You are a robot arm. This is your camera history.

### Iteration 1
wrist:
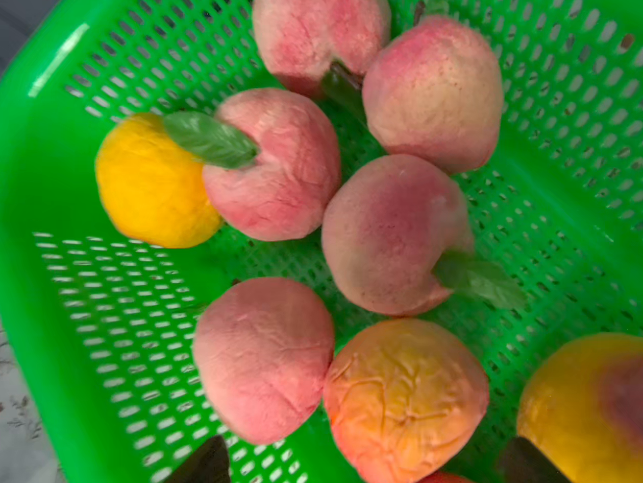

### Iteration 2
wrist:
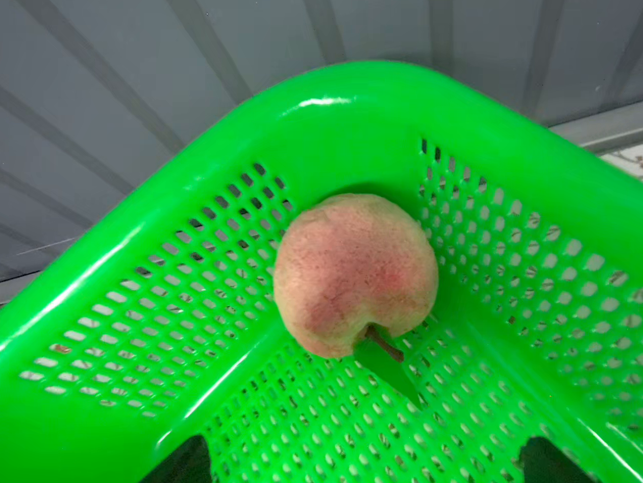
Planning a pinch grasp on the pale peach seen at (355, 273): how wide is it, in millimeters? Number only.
69
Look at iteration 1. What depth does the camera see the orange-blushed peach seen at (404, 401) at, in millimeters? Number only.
126
